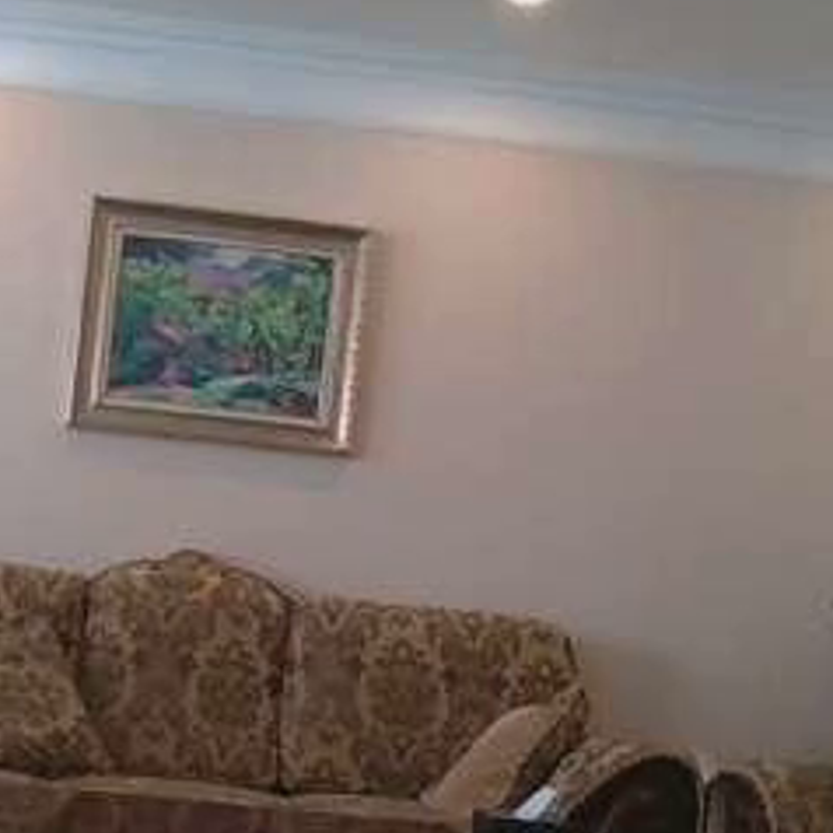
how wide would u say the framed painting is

0.79 metres

